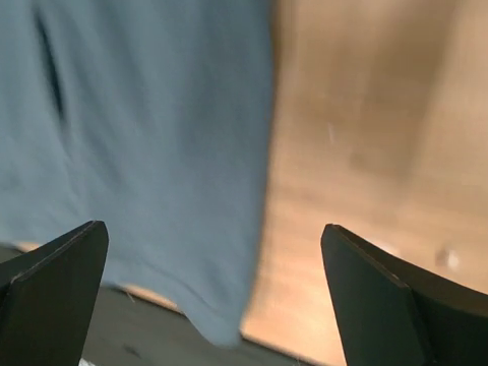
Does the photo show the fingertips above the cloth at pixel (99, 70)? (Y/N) N
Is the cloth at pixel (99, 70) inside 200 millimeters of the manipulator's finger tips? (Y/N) Y
